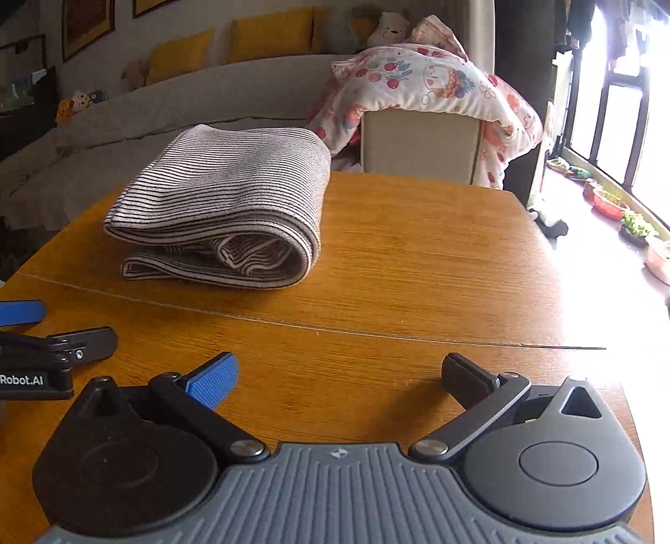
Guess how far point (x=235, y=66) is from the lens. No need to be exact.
It's 107 centimetres away.

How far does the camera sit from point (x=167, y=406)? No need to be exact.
The depth is 7 centimetres.

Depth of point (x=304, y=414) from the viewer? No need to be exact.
14 centimetres.

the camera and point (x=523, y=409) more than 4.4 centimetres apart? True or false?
true

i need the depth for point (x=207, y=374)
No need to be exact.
Depth: 11 centimetres.

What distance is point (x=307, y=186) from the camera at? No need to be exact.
Roughly 21 centimetres.

